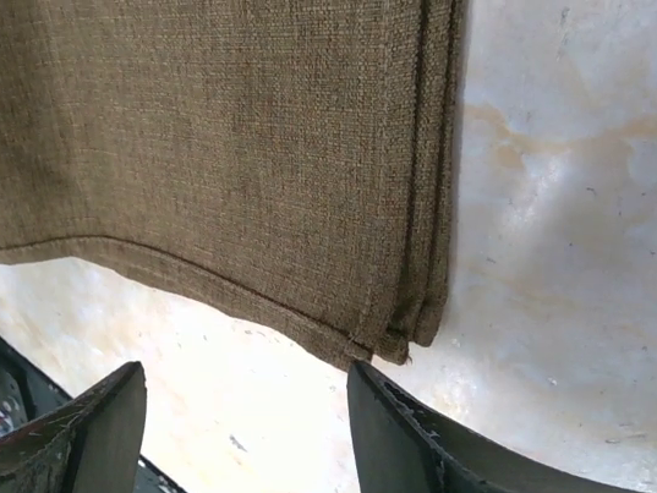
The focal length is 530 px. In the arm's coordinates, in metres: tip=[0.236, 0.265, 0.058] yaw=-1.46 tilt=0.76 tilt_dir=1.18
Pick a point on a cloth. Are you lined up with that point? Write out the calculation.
Cloth: pixel (201, 141)
Spot straight below the gripper: (315, 319)
Error right in the image ≈ -0.053 m
Error up in the image ≈ 0.048 m
Image right, in the arm's axes = (cos(yaw), sin(yaw)) = (cos(-1.46), sin(-1.46)) = (0.111, -0.994)
Image up, in the arm's axes = (-sin(yaw), cos(yaw)) = (0.994, 0.111)
Move = error right × image right + error up × image up = -0.053 × (0.111, -0.994) + 0.048 × (0.994, 0.111) = (0.042, 0.058) m
Target = tip + move = (0.236, 0.265) + (0.042, 0.058) = (0.278, 0.323) m
Distance to move = √(0.042² + 0.058²) = 0.072 m
Lined up (within 0.02 m)? 0.072 ≥ 0.02, so no
